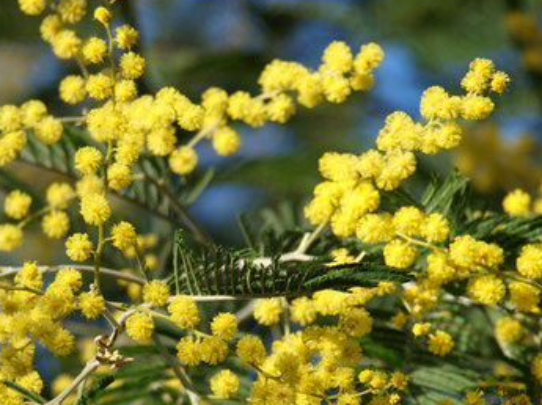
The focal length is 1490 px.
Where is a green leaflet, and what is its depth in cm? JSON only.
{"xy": [266, 273], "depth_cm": 29.9}
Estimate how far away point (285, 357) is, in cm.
30.6
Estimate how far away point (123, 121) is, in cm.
31.7
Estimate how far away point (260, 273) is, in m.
0.300
